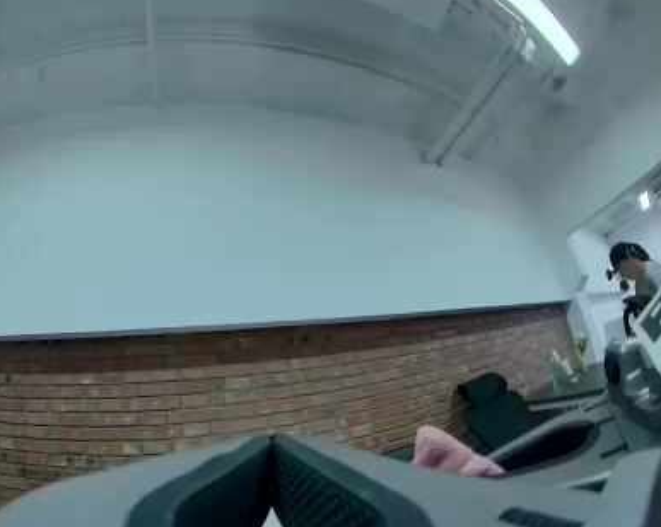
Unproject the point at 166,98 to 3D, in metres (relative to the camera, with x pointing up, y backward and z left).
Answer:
(1.239, -1.467, 1.072)

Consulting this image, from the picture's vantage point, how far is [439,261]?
1610 millimetres

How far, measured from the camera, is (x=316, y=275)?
1189 millimetres

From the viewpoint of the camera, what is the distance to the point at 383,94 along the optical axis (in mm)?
1978

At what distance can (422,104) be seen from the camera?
2.118m

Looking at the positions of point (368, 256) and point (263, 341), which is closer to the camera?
point (263, 341)

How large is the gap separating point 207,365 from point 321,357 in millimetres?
523

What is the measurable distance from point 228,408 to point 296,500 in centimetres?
100.7

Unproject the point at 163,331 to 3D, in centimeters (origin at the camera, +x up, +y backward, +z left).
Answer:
(-24.8, -81.2, 63.3)

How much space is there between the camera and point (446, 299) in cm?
147.3

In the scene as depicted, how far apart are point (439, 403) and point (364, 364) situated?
51.2 cm

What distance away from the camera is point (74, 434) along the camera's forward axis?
531 millimetres

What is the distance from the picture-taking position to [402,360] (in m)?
1.305

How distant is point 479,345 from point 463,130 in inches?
70.25

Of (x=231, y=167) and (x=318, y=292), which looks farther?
(x=231, y=167)

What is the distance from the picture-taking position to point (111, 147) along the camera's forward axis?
1136mm

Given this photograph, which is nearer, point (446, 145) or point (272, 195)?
point (272, 195)
